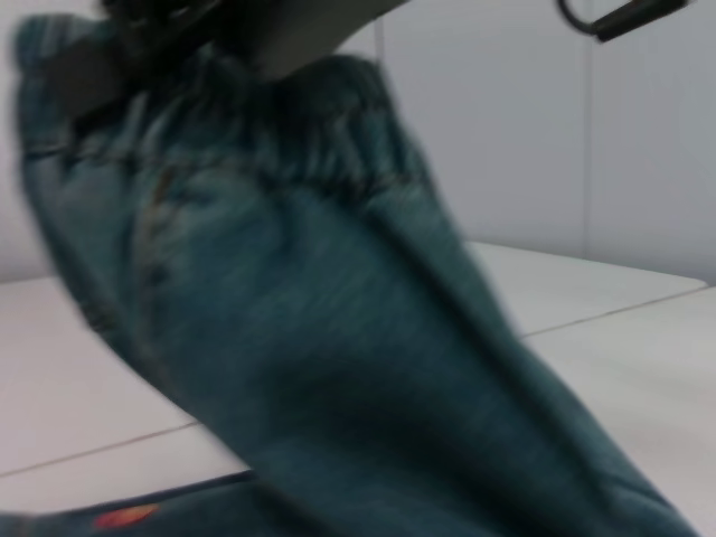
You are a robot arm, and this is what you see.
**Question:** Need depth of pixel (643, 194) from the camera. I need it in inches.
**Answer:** ~32.4 inches

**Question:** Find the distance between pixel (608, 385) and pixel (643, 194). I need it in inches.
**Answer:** ~17.2 inches

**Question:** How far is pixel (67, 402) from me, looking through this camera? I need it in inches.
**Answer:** ~18.7 inches

